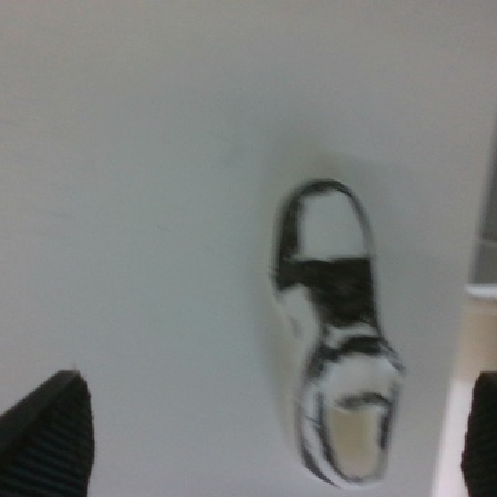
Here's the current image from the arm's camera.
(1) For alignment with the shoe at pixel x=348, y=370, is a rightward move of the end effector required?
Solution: yes
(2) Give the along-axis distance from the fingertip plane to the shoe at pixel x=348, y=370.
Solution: 15.1 centimetres
